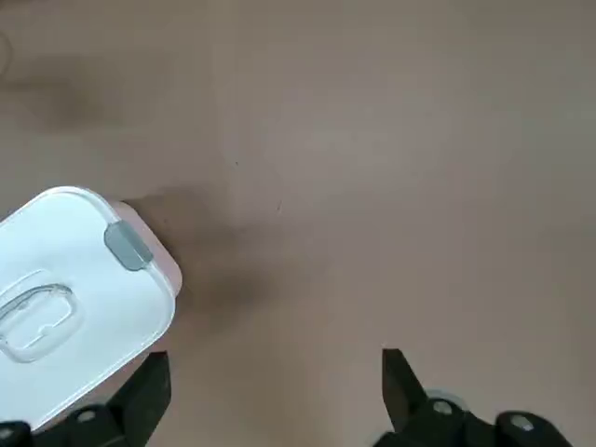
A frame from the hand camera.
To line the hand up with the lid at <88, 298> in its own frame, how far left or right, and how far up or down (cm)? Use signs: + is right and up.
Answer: [-27, -8]
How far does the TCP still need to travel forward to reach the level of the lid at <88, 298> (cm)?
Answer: 31
